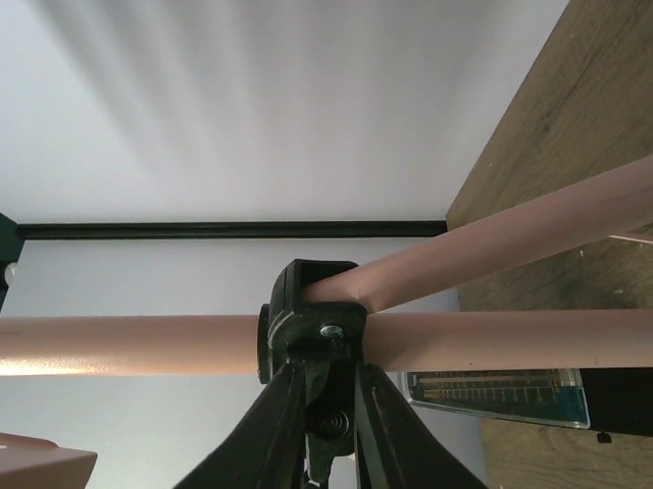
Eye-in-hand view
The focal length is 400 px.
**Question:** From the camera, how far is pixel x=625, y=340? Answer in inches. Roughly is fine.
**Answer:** Roughly 5 in.

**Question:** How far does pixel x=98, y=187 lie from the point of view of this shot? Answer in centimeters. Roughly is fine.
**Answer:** That's 75 cm.

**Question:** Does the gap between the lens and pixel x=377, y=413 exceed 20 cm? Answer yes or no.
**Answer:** No.

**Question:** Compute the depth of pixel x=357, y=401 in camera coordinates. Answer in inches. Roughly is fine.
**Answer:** The camera is 3 in from pixel x=357, y=401.

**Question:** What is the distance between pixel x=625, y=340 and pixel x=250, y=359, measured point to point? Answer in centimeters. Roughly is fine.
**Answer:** About 12 cm.

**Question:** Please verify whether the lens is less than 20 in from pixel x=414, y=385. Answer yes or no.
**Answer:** Yes.

